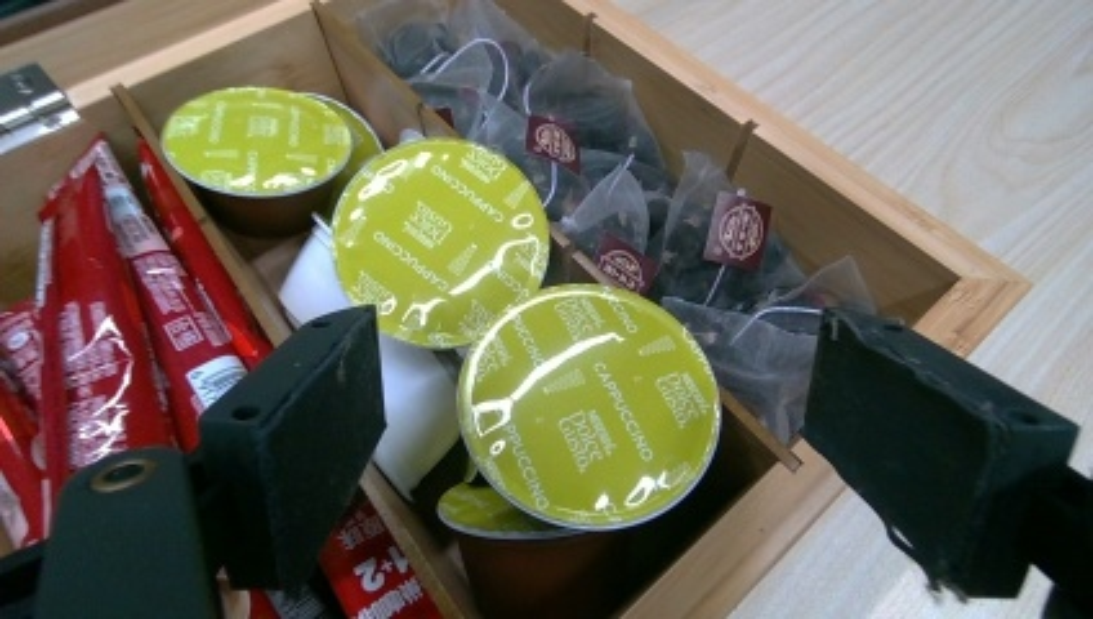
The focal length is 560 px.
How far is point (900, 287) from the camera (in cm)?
14.9
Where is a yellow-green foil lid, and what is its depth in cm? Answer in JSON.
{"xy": [589, 408], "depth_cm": 11.3}
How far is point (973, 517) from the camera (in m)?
0.063
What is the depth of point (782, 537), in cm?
10.8
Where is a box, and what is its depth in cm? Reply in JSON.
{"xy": [942, 287], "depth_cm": 14.0}
